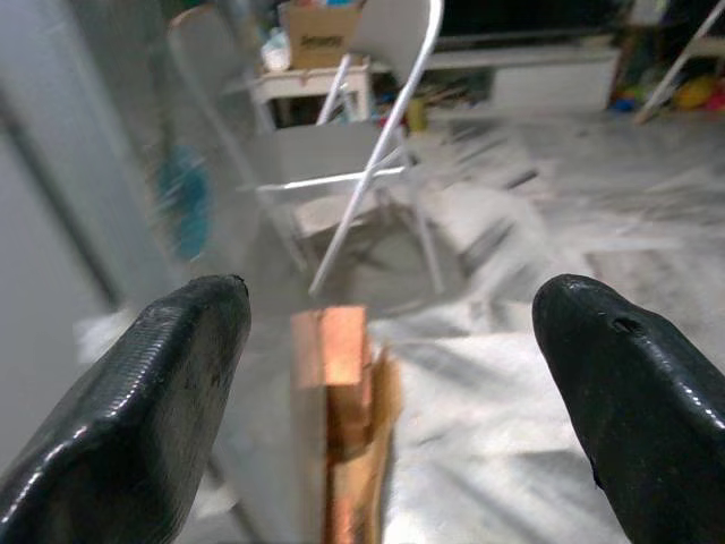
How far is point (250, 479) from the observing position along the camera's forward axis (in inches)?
15.30

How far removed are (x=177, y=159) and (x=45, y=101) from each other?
9.5cm

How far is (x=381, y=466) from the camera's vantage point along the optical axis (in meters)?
0.834

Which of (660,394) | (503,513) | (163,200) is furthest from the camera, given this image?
(503,513)

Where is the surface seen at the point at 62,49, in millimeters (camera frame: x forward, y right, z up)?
(178, -117, 86)

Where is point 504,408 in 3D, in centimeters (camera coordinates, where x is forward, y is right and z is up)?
(96.1, 29.1, -28.5)

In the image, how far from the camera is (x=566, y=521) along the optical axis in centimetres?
78.9

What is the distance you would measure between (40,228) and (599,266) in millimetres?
1351

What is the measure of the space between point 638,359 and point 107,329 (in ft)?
0.851

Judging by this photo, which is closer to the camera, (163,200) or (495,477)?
(163,200)

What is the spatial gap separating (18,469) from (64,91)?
0.580ft

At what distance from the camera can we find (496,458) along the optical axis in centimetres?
88.1

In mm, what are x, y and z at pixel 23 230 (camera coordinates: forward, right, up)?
(214, -159, 19)

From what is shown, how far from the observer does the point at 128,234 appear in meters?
0.223

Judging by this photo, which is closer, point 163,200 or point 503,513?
point 163,200

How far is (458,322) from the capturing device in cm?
116.8

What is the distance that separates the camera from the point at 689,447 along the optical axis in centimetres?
5.9

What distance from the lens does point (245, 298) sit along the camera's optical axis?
0.103m

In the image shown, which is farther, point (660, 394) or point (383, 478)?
point (383, 478)

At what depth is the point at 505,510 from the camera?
0.810 m

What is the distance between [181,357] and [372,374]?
95.5 cm

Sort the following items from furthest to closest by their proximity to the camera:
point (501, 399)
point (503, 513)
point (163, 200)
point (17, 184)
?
1. point (501, 399)
2. point (503, 513)
3. point (163, 200)
4. point (17, 184)

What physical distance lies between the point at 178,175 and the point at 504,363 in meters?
0.929
